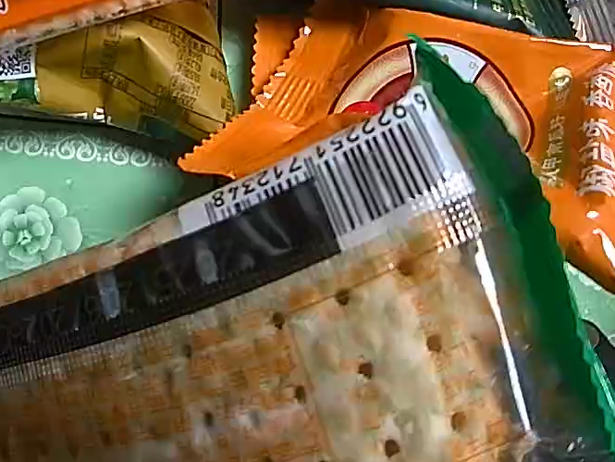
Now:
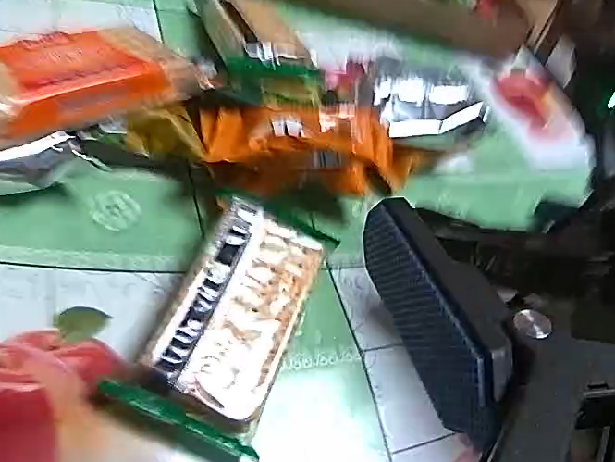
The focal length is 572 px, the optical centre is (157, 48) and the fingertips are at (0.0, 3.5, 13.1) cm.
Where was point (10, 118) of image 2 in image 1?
out of view
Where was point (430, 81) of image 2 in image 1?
out of view
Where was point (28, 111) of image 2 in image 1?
out of view
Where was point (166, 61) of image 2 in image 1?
out of view
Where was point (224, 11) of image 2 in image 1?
out of view
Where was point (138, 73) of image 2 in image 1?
out of view
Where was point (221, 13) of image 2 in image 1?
out of view
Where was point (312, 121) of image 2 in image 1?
[510, 51]
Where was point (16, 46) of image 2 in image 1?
out of view
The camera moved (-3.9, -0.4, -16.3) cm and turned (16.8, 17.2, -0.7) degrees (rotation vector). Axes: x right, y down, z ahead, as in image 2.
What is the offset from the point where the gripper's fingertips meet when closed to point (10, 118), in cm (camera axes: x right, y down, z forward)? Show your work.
Match in image 1: out of view, so can't triangulate
Depth ≈ 21.3 cm
Right of the camera ≈ -5.6 cm
Down from the camera ≈ 2.7 cm
Offset = (right, down, depth) − fingertips = (-5.6, 2.7, 21.3) − (0.0, 3.5, 13.1) = (-5.6, -0.8, 8.2) cm
Would closing now pinch that exact spot? no
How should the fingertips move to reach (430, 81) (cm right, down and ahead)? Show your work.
Match in image 1: out of view, so can't triangulate
Depth ≈ 30.6 cm
Right of the camera ≈ 15.9 cm
Down from the camera ≈ 1.9 cm
Offset = (right, down, depth) − fingertips = (15.9, 1.9, 30.6) − (0.0, 3.5, 13.1) = (15.9, -1.6, 17.5) cm
Would closing now pinch that exact spot? no
